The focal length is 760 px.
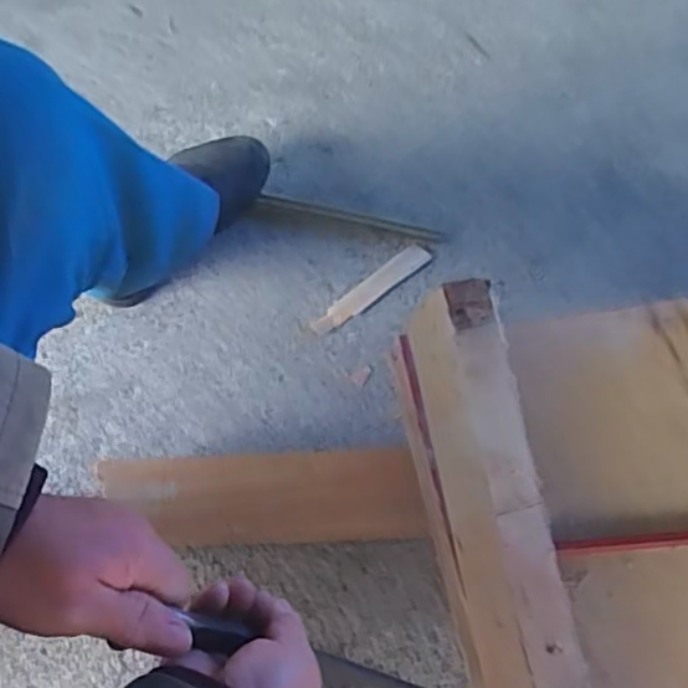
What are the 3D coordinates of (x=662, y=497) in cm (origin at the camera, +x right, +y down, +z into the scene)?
(28.9, 14.4, 72.3)

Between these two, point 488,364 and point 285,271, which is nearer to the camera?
point 488,364

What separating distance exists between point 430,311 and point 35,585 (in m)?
0.414

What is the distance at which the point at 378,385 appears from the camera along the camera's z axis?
889 mm

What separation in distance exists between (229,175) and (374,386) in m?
0.318

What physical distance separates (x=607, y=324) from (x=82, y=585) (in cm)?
61.1

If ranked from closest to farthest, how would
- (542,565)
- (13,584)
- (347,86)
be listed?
(13,584) < (542,565) < (347,86)

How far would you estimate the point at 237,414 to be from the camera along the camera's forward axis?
85.0 centimetres

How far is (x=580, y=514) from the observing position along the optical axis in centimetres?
70.1

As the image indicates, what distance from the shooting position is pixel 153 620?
33.7 centimetres

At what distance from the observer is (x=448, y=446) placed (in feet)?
2.085

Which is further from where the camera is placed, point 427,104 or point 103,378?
point 427,104

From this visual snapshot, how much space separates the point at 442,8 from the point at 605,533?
32.76 inches

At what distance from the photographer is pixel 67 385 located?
83.3 cm

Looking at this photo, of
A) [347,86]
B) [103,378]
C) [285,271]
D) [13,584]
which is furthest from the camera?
[347,86]

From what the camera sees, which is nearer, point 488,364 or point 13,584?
point 13,584

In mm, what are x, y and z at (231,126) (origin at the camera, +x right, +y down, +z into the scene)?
(-155, -287, 1049)

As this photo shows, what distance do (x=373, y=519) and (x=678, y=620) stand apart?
0.280 m

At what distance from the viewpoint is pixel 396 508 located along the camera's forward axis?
0.713 metres

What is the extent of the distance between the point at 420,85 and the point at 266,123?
0.226 metres

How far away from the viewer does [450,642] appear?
30.06 inches

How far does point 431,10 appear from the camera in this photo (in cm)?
120.1

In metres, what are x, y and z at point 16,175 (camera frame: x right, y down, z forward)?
(-0.188, -0.096, 0.429)
